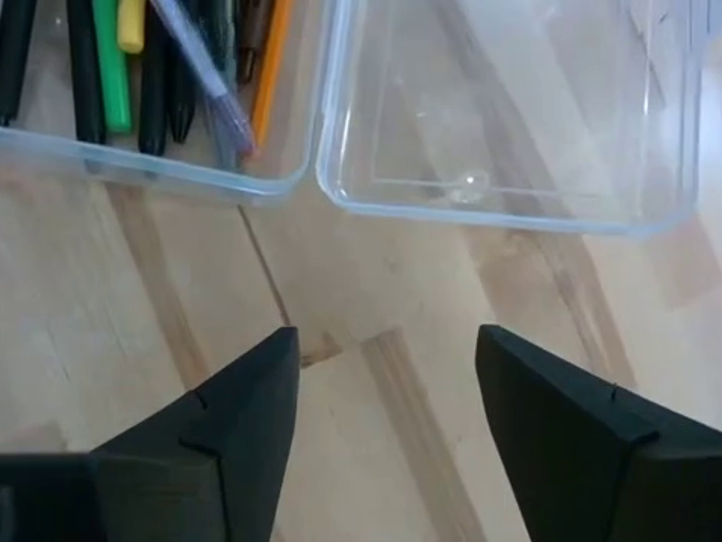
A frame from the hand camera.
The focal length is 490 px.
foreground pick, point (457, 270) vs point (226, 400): point (226, 400)
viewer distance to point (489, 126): 0.23 m
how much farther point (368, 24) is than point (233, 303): 0.03 m
